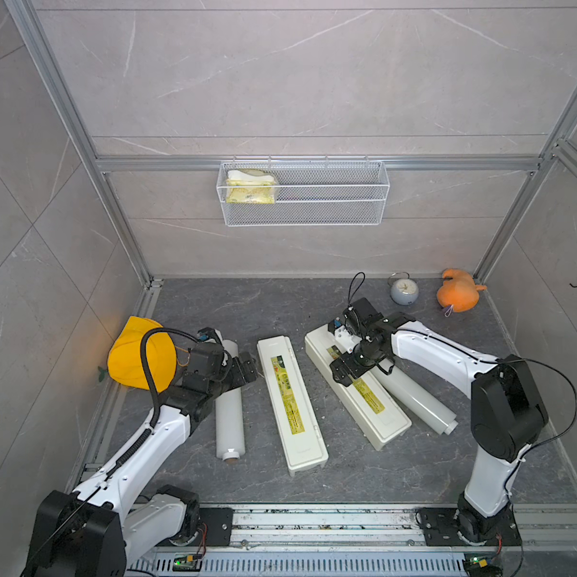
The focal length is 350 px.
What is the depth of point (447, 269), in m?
1.235
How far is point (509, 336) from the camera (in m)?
1.128
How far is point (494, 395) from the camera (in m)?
0.483
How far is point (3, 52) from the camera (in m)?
0.669
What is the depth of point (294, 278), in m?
1.238
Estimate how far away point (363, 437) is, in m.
0.876
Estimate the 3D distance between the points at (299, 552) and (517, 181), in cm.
109.7
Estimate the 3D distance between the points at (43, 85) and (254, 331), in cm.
77.6
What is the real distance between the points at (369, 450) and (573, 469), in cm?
51.5
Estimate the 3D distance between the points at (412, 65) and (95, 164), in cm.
81.2
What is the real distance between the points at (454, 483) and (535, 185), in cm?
81.2
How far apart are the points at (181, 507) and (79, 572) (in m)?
0.249
